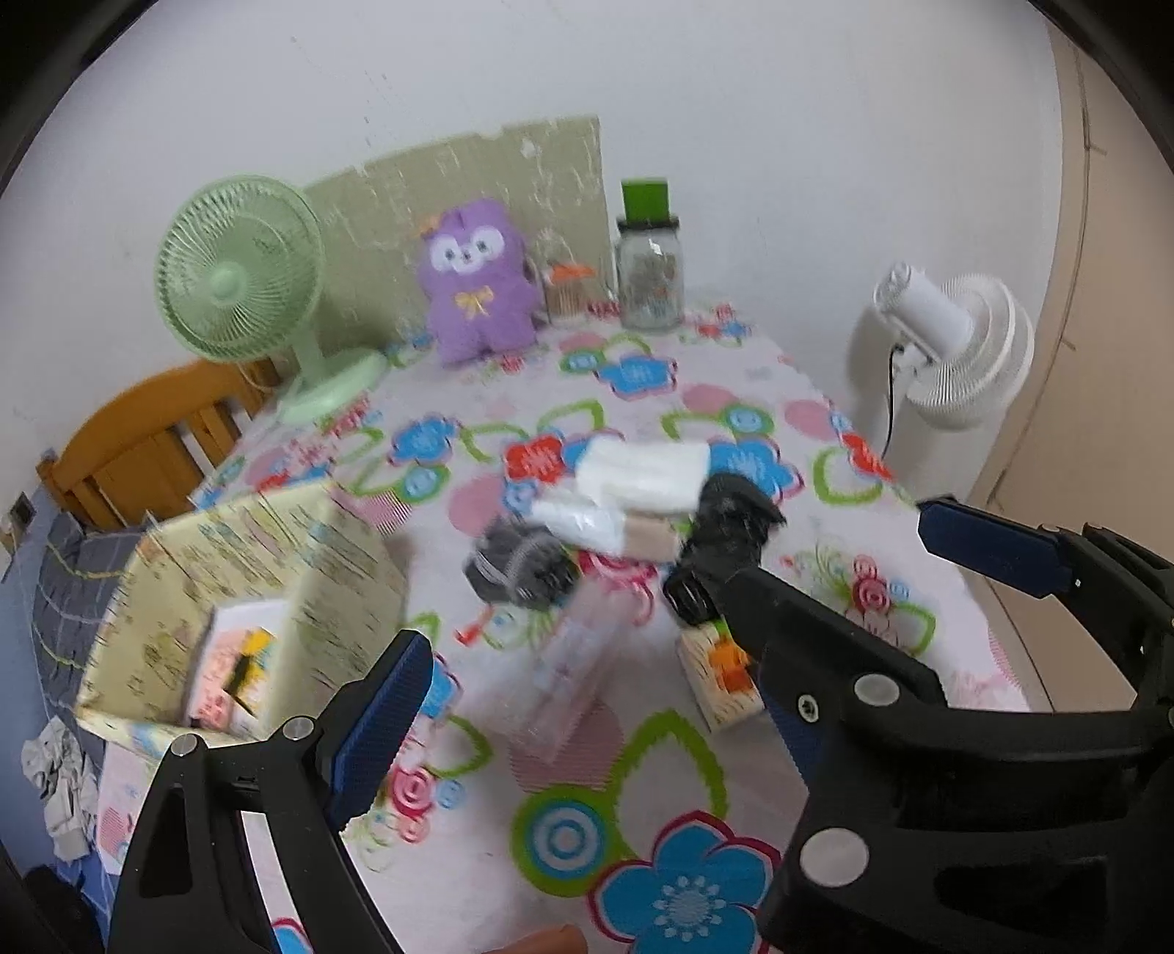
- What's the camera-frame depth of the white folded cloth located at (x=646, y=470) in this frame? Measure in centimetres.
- 29.9 centimetres
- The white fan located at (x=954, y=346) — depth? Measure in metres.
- 0.489 metres
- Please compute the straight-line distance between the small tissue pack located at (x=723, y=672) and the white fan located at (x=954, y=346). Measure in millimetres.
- 661 millimetres
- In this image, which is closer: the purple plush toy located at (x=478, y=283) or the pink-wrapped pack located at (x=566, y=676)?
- the pink-wrapped pack
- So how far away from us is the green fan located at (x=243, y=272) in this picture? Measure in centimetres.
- 29.6 centimetres
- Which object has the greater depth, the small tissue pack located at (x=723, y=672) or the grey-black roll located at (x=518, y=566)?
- the grey-black roll
